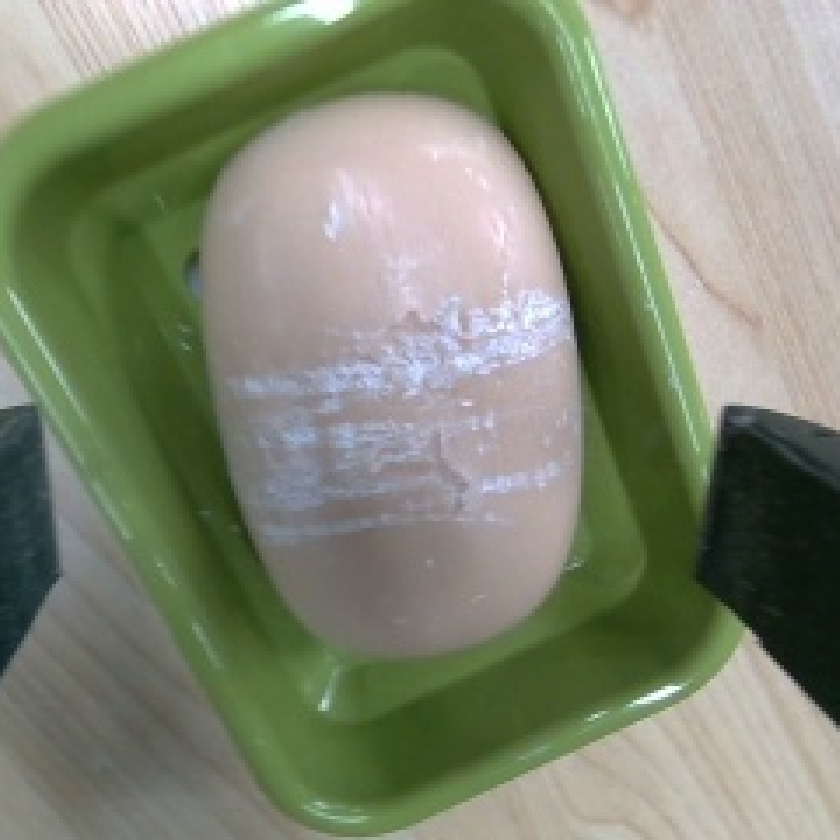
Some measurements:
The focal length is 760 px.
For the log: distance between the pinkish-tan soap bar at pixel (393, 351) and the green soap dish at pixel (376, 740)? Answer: 3.2 in
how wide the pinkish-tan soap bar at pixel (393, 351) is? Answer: 2.1 in
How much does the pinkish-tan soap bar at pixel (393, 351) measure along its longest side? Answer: 3.5 in
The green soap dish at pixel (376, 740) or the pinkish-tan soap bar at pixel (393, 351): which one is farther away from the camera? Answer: The green soap dish
